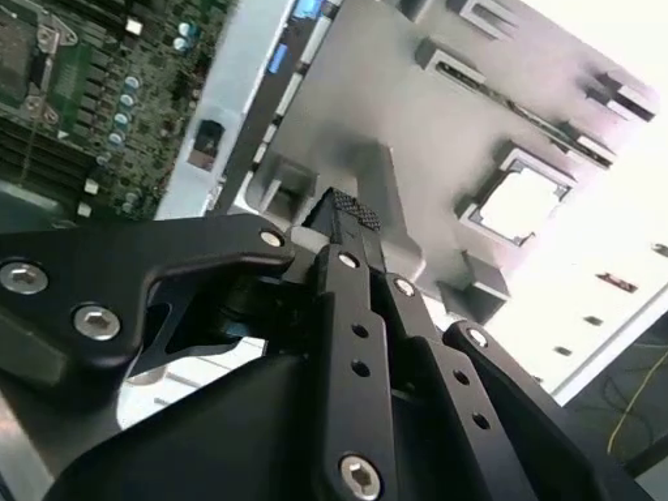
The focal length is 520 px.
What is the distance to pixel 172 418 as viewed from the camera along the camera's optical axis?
69 millimetres

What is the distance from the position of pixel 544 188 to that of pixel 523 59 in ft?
0.290

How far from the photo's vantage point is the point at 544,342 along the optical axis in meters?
0.467

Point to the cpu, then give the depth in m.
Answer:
(519, 206), 0.370 m

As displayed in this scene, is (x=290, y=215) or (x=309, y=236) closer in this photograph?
(x=309, y=236)

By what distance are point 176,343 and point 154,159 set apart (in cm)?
27.7

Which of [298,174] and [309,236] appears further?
[298,174]

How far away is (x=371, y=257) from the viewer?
0.460 ft

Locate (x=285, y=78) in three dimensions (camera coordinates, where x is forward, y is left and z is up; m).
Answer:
(0.331, 0.032, 0.110)

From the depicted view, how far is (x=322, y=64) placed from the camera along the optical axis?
33.3cm

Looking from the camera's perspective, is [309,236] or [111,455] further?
[309,236]

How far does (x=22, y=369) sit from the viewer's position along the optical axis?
0.222ft

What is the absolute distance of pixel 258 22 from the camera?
0.550 ft

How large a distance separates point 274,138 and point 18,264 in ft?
0.970

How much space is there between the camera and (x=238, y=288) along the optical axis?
10.8cm

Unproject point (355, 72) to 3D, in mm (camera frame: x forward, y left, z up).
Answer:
(335, -14, 115)

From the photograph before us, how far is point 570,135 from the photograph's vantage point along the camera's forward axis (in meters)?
0.344

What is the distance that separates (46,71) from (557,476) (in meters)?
0.348
